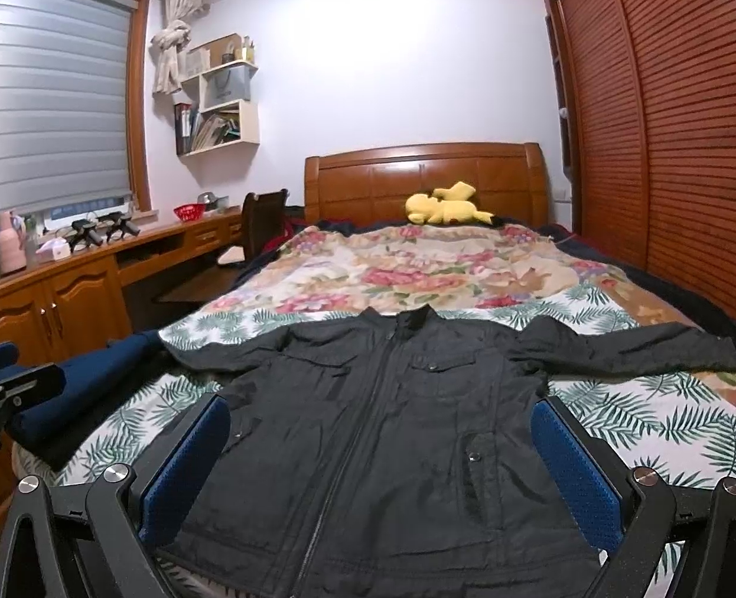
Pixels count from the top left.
<question>camera-to-point 80,183 minus camera-to-point 308,483?</question>
<answer>Point 80,183 is more remote from the camera than point 308,483 by 107.1 centimeters.</answer>
<question>Tell me whether point 546,302 is closer to the camera than point 391,69.</question>
<answer>Yes.</answer>
<question>Guess how far point 244,422 is from the lens.</question>
<answer>Point 244,422 appears at a camera distance of 48.3 centimeters.</answer>
<question>I'd like the distance from the camera to point 667,140.</question>
<answer>The camera depth at point 667,140 is 73.0 centimeters.</answer>
<question>For this image, is point 622,104 less than 180 centimeters away from the camera?</question>
<answer>Yes.</answer>
<question>What is the direct line distance between point 667,140 and point 622,104?</question>
<answer>A straight line from point 667,140 to point 622,104 would be 35.2 centimeters long.</answer>
